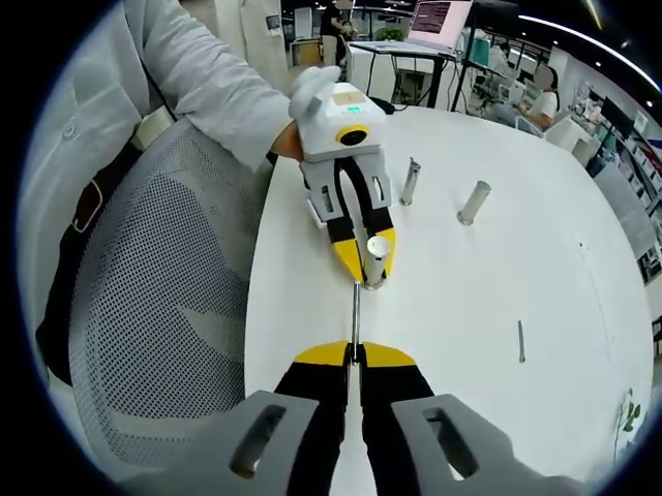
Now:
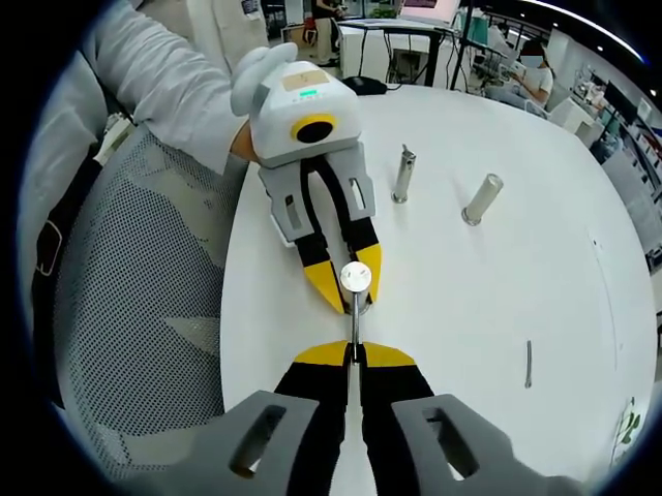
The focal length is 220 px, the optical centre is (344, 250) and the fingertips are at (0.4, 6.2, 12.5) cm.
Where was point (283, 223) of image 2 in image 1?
[319, 207]
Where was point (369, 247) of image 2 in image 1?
[386, 230]
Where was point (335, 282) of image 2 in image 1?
[358, 257]
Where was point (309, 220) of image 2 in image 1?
[340, 206]
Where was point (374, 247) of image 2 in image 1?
[390, 230]
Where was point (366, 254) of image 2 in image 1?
[384, 235]
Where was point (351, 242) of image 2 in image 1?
[370, 227]
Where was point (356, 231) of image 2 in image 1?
[375, 218]
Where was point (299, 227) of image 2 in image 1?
[331, 211]
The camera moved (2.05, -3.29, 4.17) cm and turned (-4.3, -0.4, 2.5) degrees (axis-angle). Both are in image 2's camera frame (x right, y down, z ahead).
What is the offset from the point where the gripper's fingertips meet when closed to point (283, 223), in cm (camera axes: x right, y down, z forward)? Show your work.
Same point in image 1: (319, 207)
Lens distortion: small
Without the rotation = (319, 207) rotated by (4.3, 0.4, -2.5) degrees = (318, 191)
Disparity in x = 318 − 283 = 35 px
Pixels from centre = 318 − 344 = -26 px
Depth = (focal length × move right − pixels from centre × move ahead) ÷ disparity = (220 × 2.05 − (-26) × 4.17) ÷ 35 = (451 − (-108.42)) ÷ 35 = 559.42 ÷ 35 = 16.0 cm
Right of the camera = (x − centre x) × depth ÷ focal length = (283 − 344) × 16.0 ÷ 220 = -4.4 cm
Down from the camera = (y − centre y) × depth ÷ focal length = (223 − 250) × 16.0 ÷ 220 = -2.0 cm
From the fingertips = (right, down, depth) − fingertips = (-4.4, -2.0, 16.0) − (0.4, 6.2, 12.5) = (-4.8, -8.2, 3.5) cm
Between the fingers? no
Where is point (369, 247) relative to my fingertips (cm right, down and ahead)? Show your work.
Same point in image 1: (386, 230)
Lens distortion: small
Without the rotation = (386, 230) rotated by (4.3, 0.4, -2.5) degrees = (387, 211)
Disparity in y = 211 − 247 = -36 px
Pixels from centre = 211 − 250 = -39 px
Depth = (focal length × move down − pixels from centre × move ahead) ÷ disparity = (220 × (-3.29) − (-39) × 4.17) ÷ (-36) = (-723.8 − (-162.63)) ÷ (-36) = -561.17 ÷ (-36) = 15.6 cm
Right of the camera = (x − centre x) × depth ÷ focal length = (369 − 344) × 15.6 ÷ 220 = 1.8 cm
Down from the camera = (y − centre y) × depth ÷ focal length = (247 − 250) × 15.6 ÷ 220 = -0.2 cm
From the fingertips = (right, down, depth) − fingertips = (1.8, -0.2, 15.6) − (0.4, 6.2, 12.5) = (1.4, -6.4, 3.1) cm
Between the fingers? no
